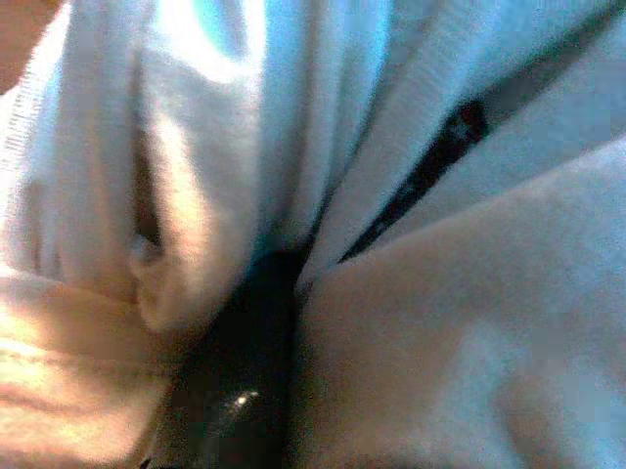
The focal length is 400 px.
**Depth reading at the spot at column 338, row 227? I need it in mm. Answer in a sentence.**
From where the picture was taken, the spot at column 338, row 227 is about 73 mm away.

**How much distance separates the camera from the spot at column 278, row 265? I need it in mm. Answer in a sentence.**
The camera sees the spot at column 278, row 265 at a depth of 75 mm.

**Is the spot at column 327, row 337 nearer than 87 mm to the camera or not? Reply YES or NO.**
YES

**Estimate how far from the lens the spot at column 354, row 279 is. I need it in mm. Answer in a sentence.**
The image puts the spot at column 354, row 279 at a depth of 66 mm.

**How far is the spot at column 290, row 358 from where the picture was taken? I need it in mm. Answer in a sentence.**
The depth of the spot at column 290, row 358 is 65 mm.

